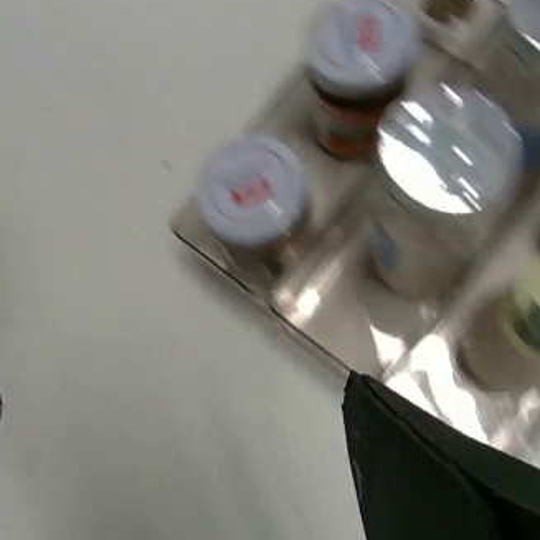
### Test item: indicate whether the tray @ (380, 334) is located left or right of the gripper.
right

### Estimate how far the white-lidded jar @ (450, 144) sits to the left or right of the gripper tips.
4 in to the right

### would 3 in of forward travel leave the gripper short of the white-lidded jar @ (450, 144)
yes

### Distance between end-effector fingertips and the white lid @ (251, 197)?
~9 in

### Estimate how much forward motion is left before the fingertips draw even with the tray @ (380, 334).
~7 in

